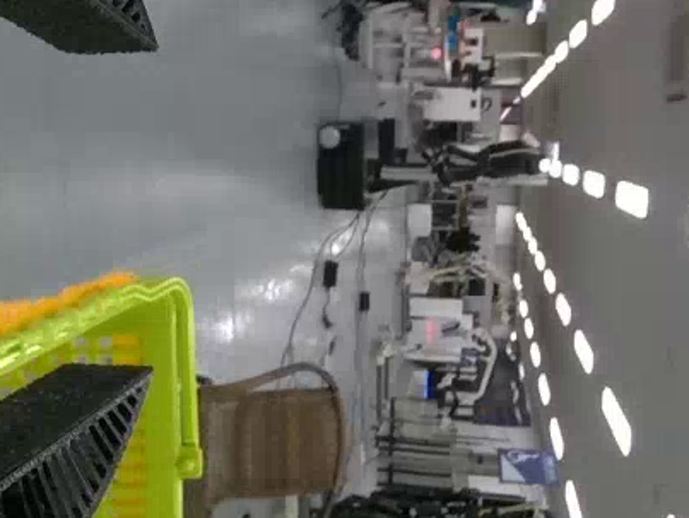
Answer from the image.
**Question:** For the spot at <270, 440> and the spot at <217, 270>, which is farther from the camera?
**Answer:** the spot at <217, 270>

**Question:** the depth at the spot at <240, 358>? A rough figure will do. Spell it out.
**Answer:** three hundred thirty-two centimetres

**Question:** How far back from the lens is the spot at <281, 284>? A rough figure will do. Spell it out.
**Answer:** three hundred ninety-two centimetres

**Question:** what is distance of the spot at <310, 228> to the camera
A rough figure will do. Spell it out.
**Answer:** four hundred forty-nine centimetres

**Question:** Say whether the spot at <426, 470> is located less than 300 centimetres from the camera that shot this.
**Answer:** no

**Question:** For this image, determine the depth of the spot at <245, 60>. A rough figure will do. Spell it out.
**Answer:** three hundred fifteen centimetres

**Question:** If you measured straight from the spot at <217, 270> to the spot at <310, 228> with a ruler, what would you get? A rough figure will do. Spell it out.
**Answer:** one hundred fifty-seven centimetres

